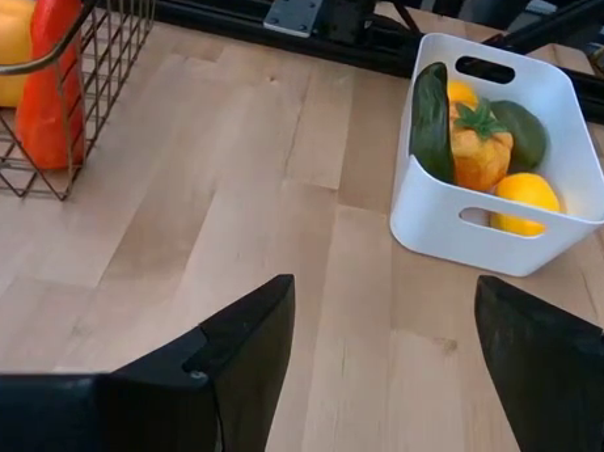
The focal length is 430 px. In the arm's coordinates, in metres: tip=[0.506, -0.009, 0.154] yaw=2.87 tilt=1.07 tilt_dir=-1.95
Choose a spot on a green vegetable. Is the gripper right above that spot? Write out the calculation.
Green vegetable: at (430, 146)
Where the gripper would land: (304, 446)
Gap right in the image: about 0.067 m
Gap up in the image: about 0.176 m
Image right, in the arm's axes = (cos(yaw), sin(yaw)) = (cos(2.87), sin(2.87)) = (-0.963, 0.268)
Image up, in the arm's axes = (-sin(yaw), cos(yaw)) = (-0.268, -0.963)
Move = gap right * image right + gap up * image up = 0.067 * (-0.963, 0.268) + 0.176 * (-0.268, -0.963) = (-0.112, -0.152) m
New position = tip + move = (0.506, -0.009) + (-0.112, -0.152) = (0.394, -0.161) m
Distance to move = sqrt((-0.112)^2 + (-0.152)^2) = 0.189 m
Lined up (within 0.02 m)? 0.189 >= 0.02, so no
